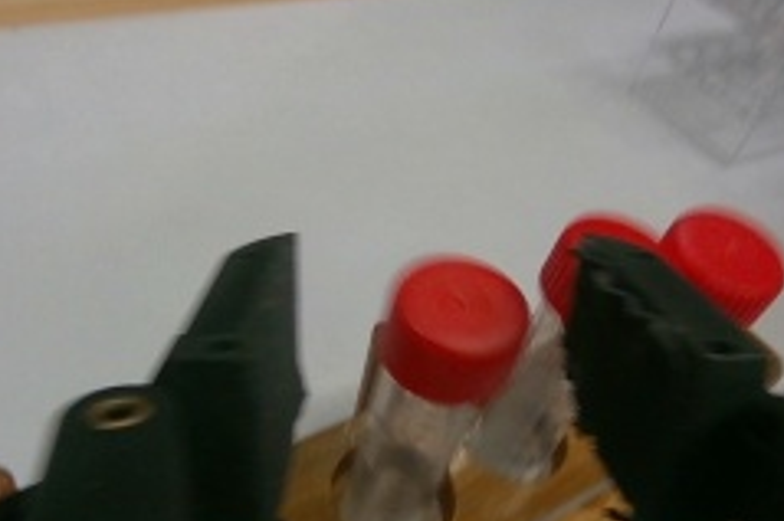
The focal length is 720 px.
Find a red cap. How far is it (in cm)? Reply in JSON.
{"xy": [460, 316], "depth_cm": 9.2}
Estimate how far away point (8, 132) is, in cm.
31.2
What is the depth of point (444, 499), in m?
0.135
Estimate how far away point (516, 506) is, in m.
0.136
